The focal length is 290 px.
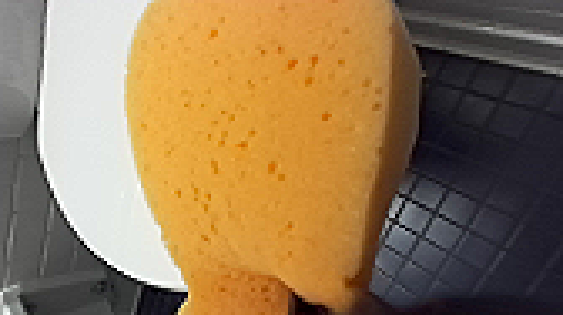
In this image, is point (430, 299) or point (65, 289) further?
point (65, 289)

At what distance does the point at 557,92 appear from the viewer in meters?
0.419

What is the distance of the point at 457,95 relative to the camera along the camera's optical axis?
0.494 metres

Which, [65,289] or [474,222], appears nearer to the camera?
[474,222]

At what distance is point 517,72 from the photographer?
1.469 feet

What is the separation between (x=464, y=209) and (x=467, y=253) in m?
0.074

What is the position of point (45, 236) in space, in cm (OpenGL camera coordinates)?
(-63.4, -21.2, -80.8)

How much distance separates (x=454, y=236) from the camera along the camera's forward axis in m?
0.502

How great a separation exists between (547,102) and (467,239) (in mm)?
241

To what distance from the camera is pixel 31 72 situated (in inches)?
19.35

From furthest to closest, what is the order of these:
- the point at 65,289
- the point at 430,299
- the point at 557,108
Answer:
the point at 65,289, the point at 430,299, the point at 557,108

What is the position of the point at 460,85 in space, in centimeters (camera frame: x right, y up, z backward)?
(31.6, 12.6, -49.1)

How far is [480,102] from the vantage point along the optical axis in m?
0.474

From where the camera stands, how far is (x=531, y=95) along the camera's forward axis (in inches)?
17.20

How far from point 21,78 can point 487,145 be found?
0.776m

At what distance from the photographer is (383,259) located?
57.1 cm

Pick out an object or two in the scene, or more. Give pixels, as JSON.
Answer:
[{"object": "white lid", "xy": [85, 152]}, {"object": "sponge", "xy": [269, 142]}]

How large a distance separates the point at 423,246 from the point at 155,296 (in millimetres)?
967
